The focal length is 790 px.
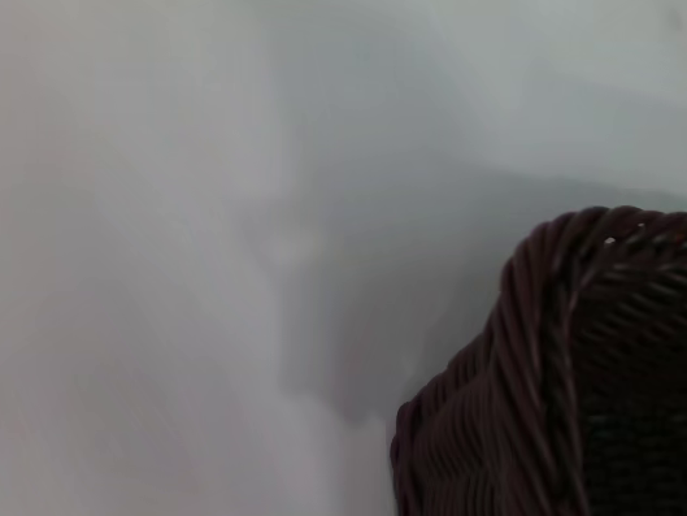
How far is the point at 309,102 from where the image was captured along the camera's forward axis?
0.28 meters

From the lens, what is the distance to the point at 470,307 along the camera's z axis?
283 mm

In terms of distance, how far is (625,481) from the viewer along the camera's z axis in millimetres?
275

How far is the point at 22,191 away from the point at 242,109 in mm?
77

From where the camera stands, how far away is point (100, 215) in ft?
0.78

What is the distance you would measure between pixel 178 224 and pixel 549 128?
0.17m

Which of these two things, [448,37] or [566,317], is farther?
[448,37]

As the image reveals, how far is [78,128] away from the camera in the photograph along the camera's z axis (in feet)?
0.80

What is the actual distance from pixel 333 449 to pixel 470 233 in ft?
0.33

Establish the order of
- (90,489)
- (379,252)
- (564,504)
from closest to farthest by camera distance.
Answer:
(564,504), (90,489), (379,252)

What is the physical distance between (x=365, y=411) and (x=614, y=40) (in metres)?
0.22

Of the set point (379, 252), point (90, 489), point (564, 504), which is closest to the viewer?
point (564, 504)

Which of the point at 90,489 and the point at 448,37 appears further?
the point at 448,37

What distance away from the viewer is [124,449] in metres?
0.22

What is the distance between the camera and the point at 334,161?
27.9cm

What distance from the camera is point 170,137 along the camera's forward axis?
255 millimetres

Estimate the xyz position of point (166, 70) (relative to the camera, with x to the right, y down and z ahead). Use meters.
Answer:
(-0.058, -0.062, 0.263)

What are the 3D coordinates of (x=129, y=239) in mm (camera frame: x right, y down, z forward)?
(-64, -5, 238)

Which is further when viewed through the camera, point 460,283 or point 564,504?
point 460,283

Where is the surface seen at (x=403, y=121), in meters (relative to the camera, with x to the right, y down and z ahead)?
(0.022, -0.051, 0.298)

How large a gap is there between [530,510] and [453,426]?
45mm

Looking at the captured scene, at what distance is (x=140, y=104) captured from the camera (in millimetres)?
254

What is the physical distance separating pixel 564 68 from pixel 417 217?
0.368ft
